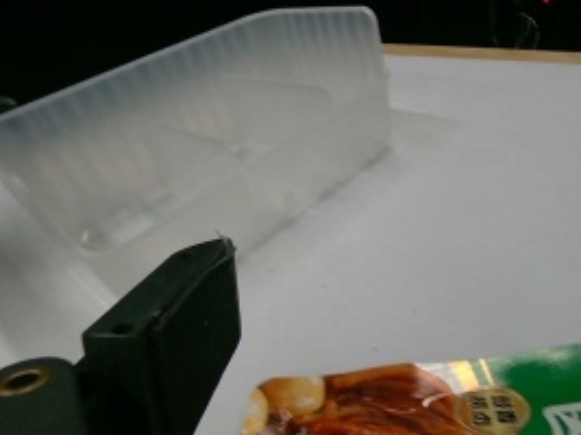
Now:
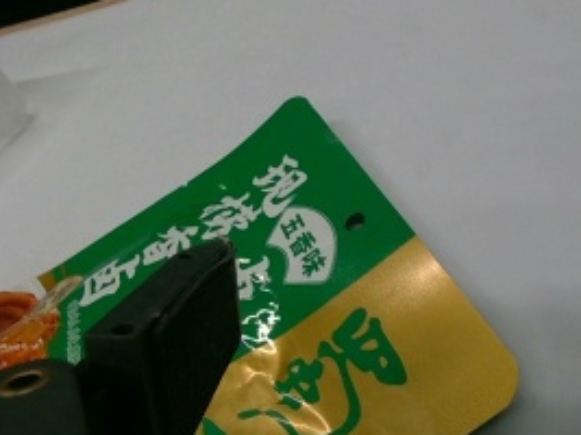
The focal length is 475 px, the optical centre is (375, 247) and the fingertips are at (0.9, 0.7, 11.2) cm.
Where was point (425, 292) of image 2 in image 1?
out of view
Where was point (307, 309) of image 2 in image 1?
out of view
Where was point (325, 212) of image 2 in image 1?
out of view
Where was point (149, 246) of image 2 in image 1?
out of view
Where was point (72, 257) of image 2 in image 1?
[496, 359]
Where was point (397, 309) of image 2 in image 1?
out of view
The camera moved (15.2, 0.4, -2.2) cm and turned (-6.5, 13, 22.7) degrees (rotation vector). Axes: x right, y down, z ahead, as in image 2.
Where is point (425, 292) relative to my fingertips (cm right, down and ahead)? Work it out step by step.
In image 1: out of view, so can't triangulate
Depth ≈ 14.4 cm
Right of the camera = (x - centre x) · depth / focal length = (425 - 375) · 14.4 / 475 = 1.5 cm
Down from the camera = (y - centre y) · depth / focal length = (292 - 247) · 14.4 / 475 = 1.4 cm
From the fingertips = (right, down, depth) - fingertips = (1.5, 1.4, 14.4) - (0.9, 0.7, 11.2) = (0.6, 0.7, 3.2) cm
Between the fingers? no
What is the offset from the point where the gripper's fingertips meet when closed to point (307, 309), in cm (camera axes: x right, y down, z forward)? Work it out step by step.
In image 1: out of view, so can't triangulate
Depth ≈ 15.5 cm
Right of the camera = (x - centre x) · depth / focal length = (307 - 375) · 15.5 / 475 = -2.2 cm
Down from the camera = (y - centre y) · depth / focal length = (309 - 247) · 15.5 / 475 = 2.0 cm
From the fingertips = (right, down, depth) - fingertips = (-2.2, 2.0, 15.5) - (0.9, 0.7, 11.2) = (-3.1, 1.3, 4.3) cm
Between the fingers? no
